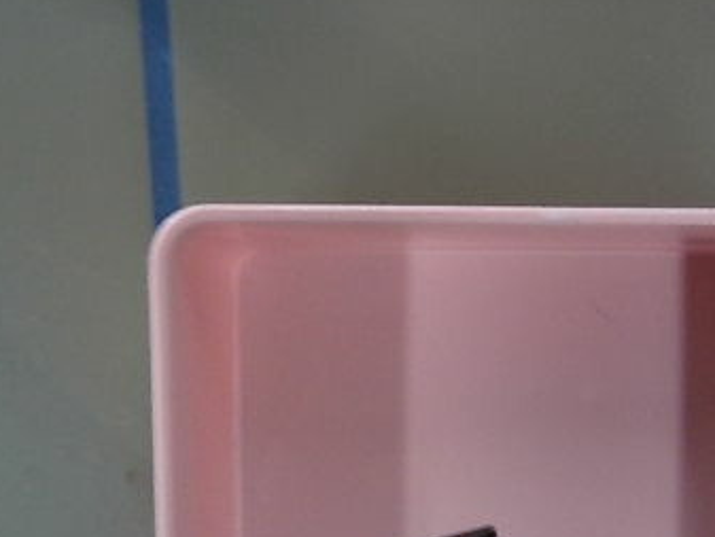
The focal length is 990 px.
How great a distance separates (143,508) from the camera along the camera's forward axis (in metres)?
0.342

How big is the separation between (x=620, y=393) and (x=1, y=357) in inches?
8.52

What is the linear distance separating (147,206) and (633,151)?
0.168 metres

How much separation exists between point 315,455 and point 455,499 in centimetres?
5.2

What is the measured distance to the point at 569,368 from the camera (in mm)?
344

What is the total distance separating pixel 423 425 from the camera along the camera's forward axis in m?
0.342

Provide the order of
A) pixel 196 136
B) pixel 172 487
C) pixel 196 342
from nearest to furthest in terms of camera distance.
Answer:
pixel 172 487 → pixel 196 342 → pixel 196 136

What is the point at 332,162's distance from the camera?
341mm

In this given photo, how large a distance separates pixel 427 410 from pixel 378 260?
0.182 feet

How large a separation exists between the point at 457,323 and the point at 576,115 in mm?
82

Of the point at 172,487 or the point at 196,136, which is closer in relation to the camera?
the point at 172,487

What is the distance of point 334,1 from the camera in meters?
0.340

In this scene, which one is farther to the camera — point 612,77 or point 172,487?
point 612,77

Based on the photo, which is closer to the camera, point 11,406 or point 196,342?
point 196,342

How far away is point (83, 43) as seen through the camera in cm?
33.9

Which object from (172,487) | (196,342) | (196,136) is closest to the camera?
(172,487)

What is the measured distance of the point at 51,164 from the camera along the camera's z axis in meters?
0.340

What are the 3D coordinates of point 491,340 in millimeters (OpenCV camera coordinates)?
(47, 25, 343)

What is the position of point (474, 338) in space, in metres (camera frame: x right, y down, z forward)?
(0.041, 0.024, 0.342)

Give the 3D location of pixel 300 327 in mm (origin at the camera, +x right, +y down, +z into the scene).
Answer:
(-20, 21, 341)

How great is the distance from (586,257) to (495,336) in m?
0.042

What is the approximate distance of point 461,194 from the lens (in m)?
0.342

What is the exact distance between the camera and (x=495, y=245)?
33.6 cm
